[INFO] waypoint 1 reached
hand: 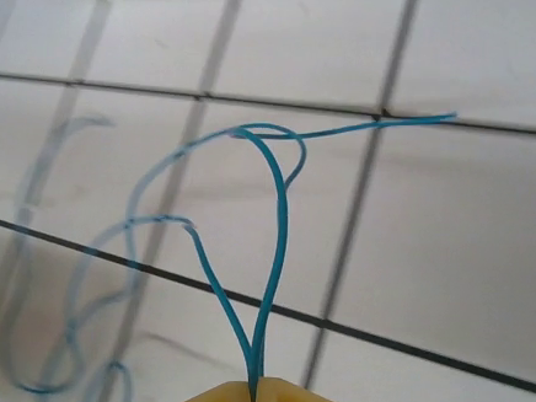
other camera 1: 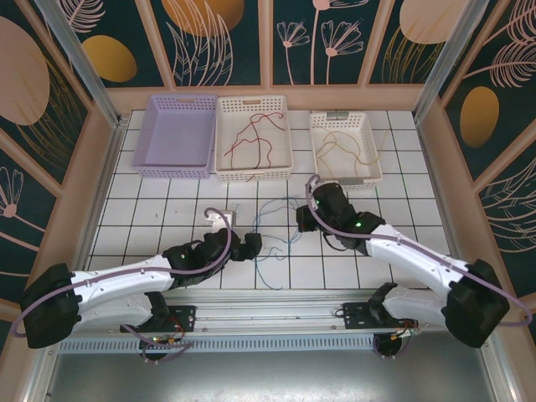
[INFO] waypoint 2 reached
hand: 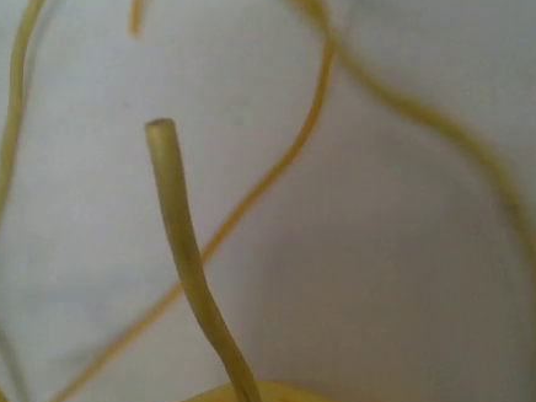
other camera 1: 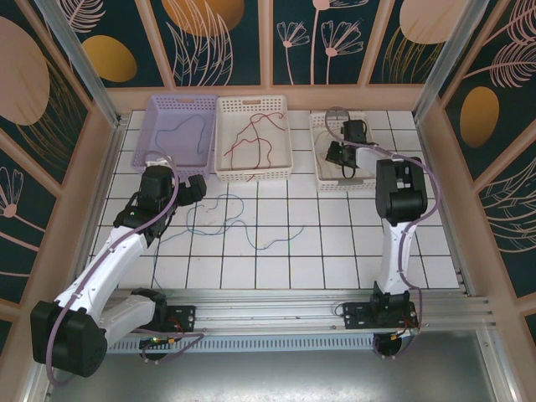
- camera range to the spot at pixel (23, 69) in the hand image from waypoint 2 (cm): 12
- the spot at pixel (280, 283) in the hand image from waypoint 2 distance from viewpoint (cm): 10
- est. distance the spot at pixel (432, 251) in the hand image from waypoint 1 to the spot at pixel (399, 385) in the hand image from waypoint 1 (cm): 6
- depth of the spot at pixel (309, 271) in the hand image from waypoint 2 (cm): 10
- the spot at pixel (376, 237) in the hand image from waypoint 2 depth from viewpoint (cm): 9
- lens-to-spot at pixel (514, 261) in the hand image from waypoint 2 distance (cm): 9
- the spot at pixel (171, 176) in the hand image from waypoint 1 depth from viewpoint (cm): 26
